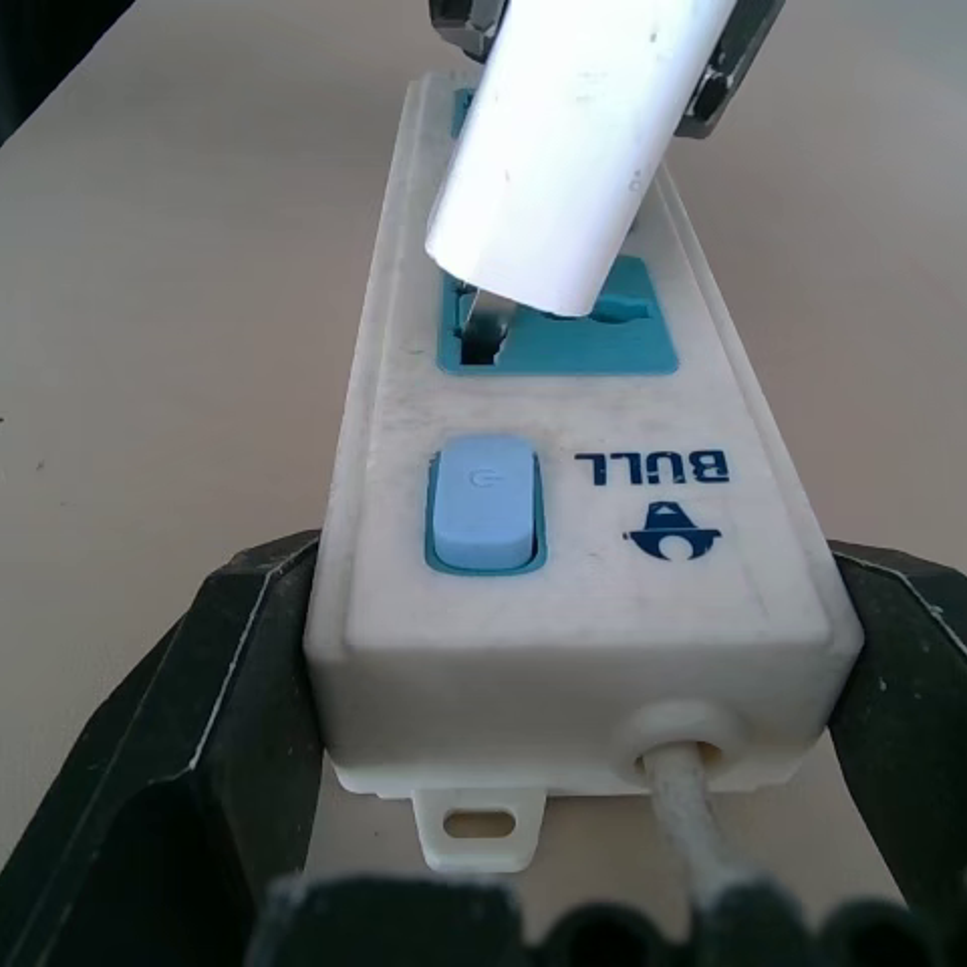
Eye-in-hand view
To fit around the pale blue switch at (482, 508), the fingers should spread 1.0 cm.
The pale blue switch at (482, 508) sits 8.2 cm from the camera.
